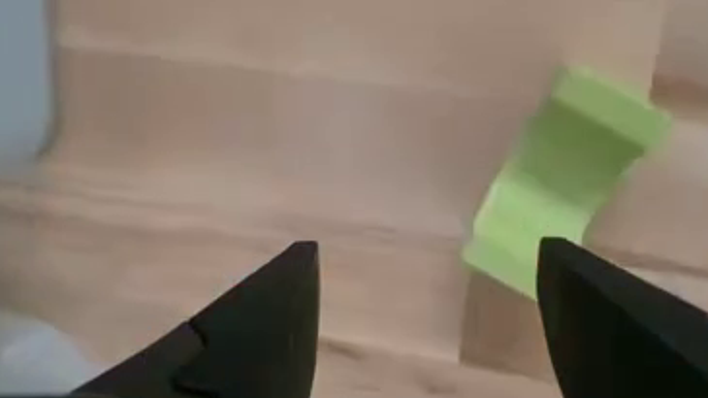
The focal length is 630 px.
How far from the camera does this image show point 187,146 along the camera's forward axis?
223 millimetres

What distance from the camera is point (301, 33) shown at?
201 millimetres

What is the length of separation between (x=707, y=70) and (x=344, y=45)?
0.352 ft

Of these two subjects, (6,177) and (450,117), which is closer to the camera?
(450,117)

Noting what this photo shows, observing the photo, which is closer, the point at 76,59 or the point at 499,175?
the point at 499,175

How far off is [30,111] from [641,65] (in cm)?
19.7

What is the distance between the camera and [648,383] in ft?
0.24

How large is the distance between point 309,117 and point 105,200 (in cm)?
8.8

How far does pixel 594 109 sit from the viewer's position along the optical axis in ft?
0.51

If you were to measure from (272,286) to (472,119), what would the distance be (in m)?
0.12

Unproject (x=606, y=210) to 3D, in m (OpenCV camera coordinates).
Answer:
(0.077, 0.003, 0.190)

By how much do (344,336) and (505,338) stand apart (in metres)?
0.06

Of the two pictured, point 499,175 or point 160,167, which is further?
point 160,167

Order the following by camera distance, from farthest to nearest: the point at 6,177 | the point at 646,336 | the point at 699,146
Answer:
the point at 6,177 → the point at 699,146 → the point at 646,336

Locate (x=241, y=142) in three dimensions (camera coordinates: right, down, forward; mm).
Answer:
(-38, -20, 217)

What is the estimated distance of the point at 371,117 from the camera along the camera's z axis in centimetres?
20.2

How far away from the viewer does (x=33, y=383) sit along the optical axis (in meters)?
0.27

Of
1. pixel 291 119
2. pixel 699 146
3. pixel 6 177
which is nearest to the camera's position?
pixel 699 146

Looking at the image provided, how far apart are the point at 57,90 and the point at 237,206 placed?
0.262 feet

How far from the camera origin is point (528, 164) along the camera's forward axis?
0.18 metres

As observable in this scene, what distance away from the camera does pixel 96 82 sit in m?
0.23

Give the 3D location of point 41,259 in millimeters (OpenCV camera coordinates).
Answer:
(-122, 23, 253)

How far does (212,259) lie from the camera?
232 mm
